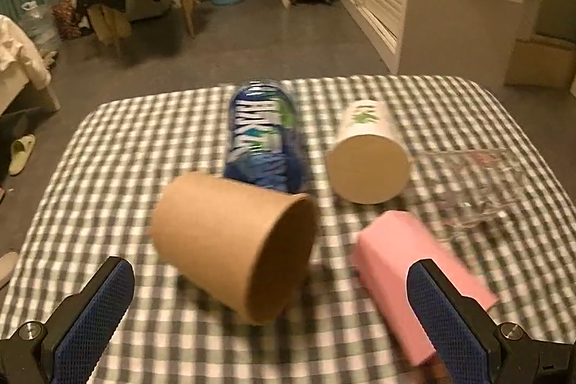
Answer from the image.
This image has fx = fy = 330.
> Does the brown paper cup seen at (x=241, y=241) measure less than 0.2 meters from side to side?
yep
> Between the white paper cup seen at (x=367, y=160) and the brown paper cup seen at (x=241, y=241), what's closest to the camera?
the brown paper cup
